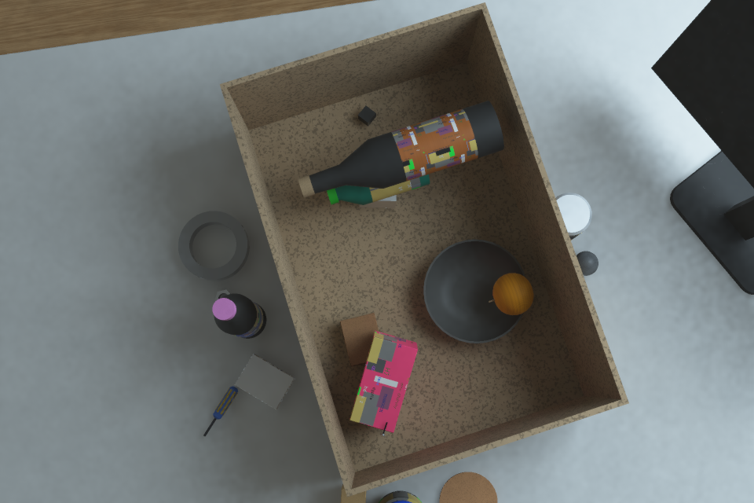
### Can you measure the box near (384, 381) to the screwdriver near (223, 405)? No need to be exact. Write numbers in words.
Twenty-seven centimetres.

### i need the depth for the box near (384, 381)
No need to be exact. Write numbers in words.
One hundred thirty centimetres.

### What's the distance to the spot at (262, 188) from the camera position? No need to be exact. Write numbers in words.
One hundred thirty-four centimetres.

